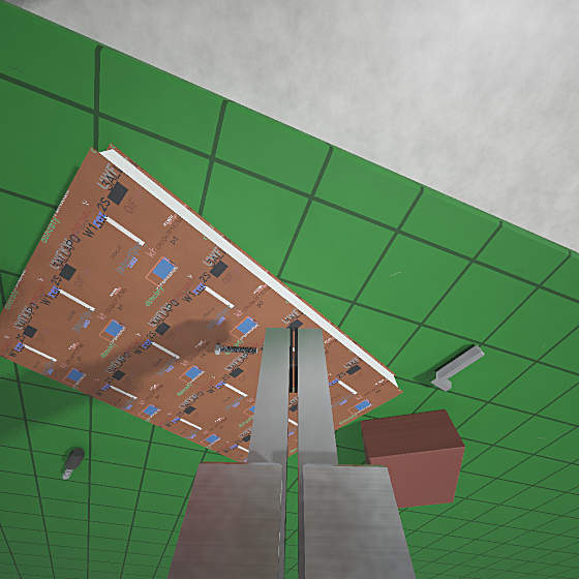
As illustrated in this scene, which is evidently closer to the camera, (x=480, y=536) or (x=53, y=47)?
(x=53, y=47)

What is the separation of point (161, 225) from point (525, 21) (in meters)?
0.895

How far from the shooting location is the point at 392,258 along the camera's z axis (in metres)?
0.167

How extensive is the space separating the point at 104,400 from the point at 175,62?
722 millimetres

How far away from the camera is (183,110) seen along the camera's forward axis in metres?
0.126

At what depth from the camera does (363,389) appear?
20.3 cm

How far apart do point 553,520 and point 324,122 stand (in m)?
0.819

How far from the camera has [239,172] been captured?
140 mm

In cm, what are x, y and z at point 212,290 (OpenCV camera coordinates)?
(-4.2, 0.0, 15.6)

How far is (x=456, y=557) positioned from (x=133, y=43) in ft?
3.702

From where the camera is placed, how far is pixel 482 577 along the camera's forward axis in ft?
1.680

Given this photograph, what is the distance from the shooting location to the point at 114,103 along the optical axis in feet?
0.407

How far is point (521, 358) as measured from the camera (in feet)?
0.697

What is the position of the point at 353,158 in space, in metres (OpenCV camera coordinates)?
(0.031, -0.063, 0.138)

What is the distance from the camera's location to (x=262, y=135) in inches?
5.18

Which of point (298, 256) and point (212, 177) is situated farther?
point (298, 256)

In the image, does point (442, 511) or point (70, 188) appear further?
point (442, 511)
